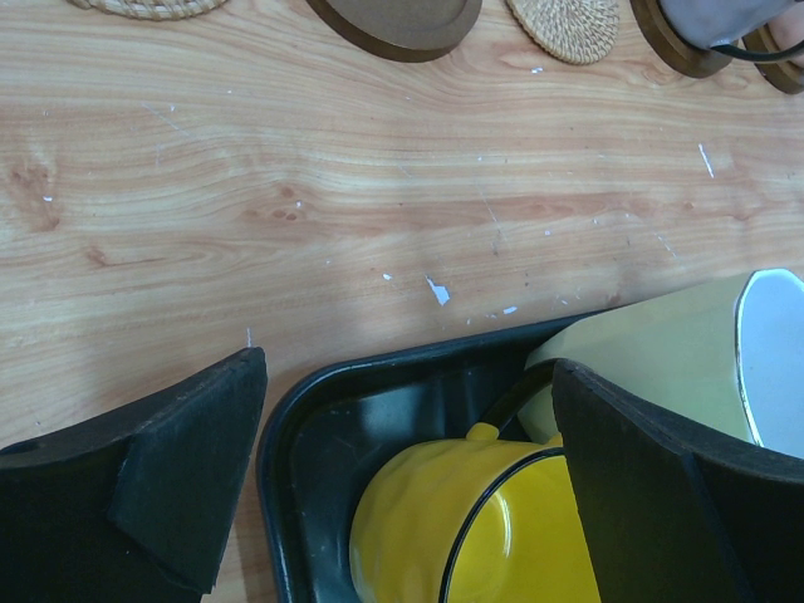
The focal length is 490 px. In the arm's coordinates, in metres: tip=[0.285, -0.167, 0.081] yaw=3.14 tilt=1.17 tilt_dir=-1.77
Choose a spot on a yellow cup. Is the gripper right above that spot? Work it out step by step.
Yellow cup: at (504, 528)
Where the gripper would land: (355, 381)
Gap right in the picture ~ 0.071 m
Gap up in the picture ~ -0.059 m
Picture right, in the arm's axes = (cos(yaw), sin(yaw)) = (cos(3.14), sin(3.14)) = (-1.000, 0.002)
Picture up, in the arm's axes = (-sin(yaw), cos(yaw)) = (-0.002, -1.000)
Move = gap right * picture right + gap up * picture up = 0.071 * (-1.000, 0.002) + (-0.059) * (-0.002, -1.000) = (-0.071, 0.059) m
Target = tip + move = (0.285, -0.167) + (-0.071, 0.059) = (0.214, -0.108) m
Length of the move = sqrt((-0.071)**2 + 0.059**2) = 0.092 m
Lined up (within 0.02 m)? 0.092 >= 0.02, so no
